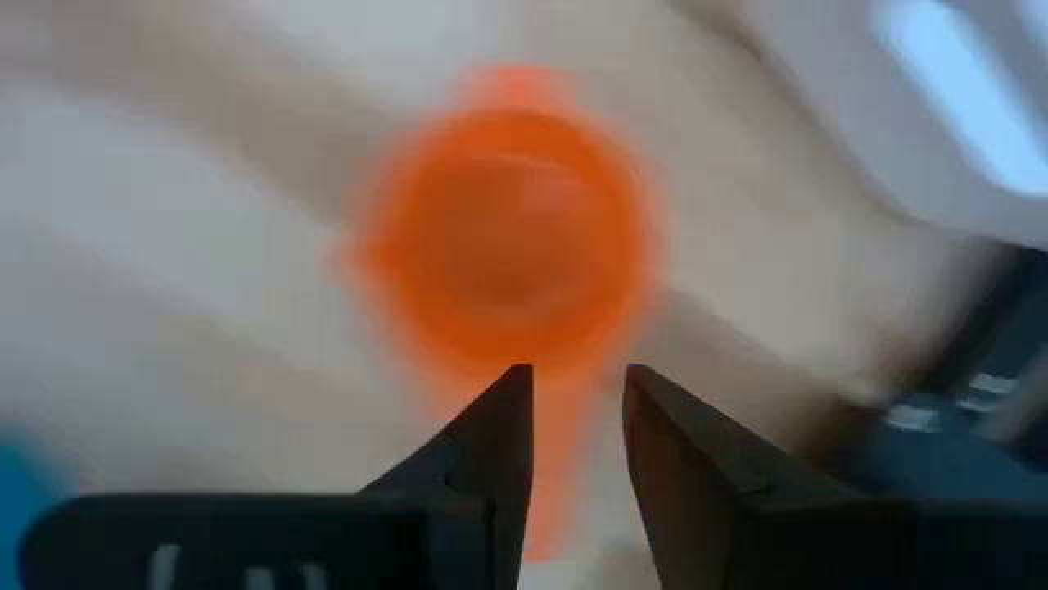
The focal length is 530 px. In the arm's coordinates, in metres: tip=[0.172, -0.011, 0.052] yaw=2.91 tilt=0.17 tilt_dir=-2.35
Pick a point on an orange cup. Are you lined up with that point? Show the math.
Orange cup: pixel (508, 246)
Where the gripper would land: (543, 309)
Error right in the image ≈ -0.012 m
Error up in the image ≈ 0.021 m
Image right, in the arm's axes = (cos(yaw), sin(yaw)) = (cos(2.91), sin(2.91)) = (-0.973, 0.230)
Image up, in the arm's axes = (-sin(yaw), cos(yaw)) = (-0.230, -0.973)
Move = error right × image right + error up × image up = -0.012 × (-0.973, 0.230) + 0.021 × (-0.230, -0.973) = (0.007, -0.023) m
New position = tip + move = (0.172, -0.011) + (0.007, -0.023) = (0.179, -0.034) m
Distance to move = √(0.007² + (-0.023)²) = 0.024 m
Lined up (within 0.02 m)? 0.024 ≥ 0.02, so no
